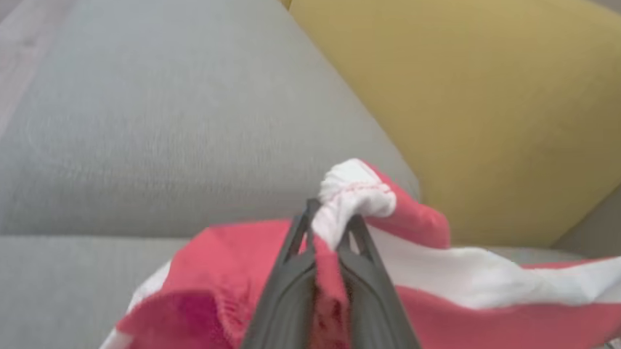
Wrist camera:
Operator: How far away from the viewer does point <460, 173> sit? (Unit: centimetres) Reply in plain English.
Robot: The distance between the lens and point <460, 173> is 56.9 cm.
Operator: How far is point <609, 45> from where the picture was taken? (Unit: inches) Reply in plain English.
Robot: Along the camera's viewing axis, point <609, 45> is 17.1 in out.
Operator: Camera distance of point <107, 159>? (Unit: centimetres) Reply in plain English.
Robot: The distance from the camera to point <107, 159> is 35.7 cm.
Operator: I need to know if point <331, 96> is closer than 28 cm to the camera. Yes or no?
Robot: No
